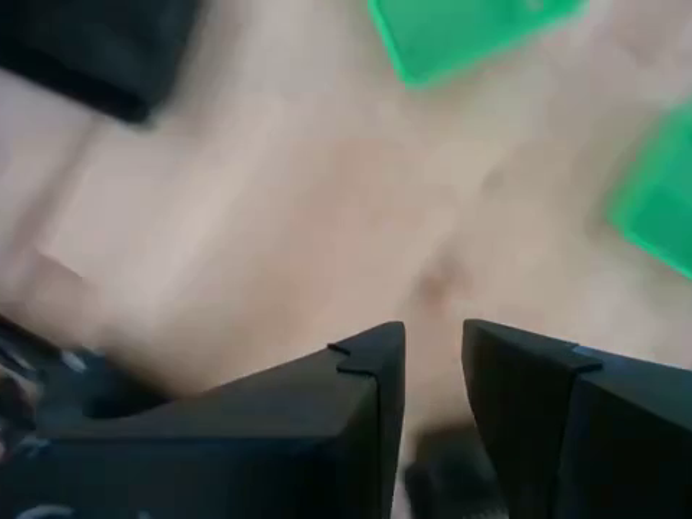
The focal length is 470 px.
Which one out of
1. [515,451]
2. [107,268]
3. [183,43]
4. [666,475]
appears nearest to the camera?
[666,475]

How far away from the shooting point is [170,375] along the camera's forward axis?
369 mm

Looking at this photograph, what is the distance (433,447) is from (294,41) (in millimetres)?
317

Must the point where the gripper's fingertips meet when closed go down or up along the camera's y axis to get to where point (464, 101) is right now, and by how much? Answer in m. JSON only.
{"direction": "up", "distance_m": 0.130}

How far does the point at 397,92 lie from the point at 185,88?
142 millimetres

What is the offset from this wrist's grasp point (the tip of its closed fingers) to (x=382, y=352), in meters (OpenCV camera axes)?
(-0.013, -0.004, -0.025)

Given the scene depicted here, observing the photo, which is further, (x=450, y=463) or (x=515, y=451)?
(x=450, y=463)

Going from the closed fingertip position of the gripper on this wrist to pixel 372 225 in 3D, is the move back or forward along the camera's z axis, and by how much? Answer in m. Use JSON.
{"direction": "forward", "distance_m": 0.231}

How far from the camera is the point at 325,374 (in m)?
0.068

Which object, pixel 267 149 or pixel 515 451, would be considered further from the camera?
pixel 267 149

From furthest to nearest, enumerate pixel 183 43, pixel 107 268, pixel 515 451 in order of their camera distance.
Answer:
pixel 107 268 > pixel 183 43 > pixel 515 451

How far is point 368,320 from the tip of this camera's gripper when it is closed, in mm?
248

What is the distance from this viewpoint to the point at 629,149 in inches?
12.64

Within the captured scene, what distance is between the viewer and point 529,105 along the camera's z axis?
1.041 feet

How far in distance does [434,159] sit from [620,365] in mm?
280

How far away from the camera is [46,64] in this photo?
32.2 centimetres

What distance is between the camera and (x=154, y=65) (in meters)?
0.318

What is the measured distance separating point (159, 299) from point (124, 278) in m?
0.028

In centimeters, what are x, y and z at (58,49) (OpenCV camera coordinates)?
(-18.7, -13.7, 32.0)

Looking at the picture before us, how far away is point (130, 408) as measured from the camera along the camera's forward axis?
0.360 m

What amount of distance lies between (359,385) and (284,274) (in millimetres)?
291

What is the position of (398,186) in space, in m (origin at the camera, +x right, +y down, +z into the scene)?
(0.038, -0.052, 0.332)

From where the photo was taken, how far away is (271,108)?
1.062ft

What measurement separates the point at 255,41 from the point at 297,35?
0.028 metres

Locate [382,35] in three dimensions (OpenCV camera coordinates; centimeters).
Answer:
(2.4, -14.6, 30.3)

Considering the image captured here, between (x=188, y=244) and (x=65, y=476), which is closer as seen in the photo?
(x=65, y=476)

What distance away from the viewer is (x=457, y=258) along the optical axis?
34.3 cm
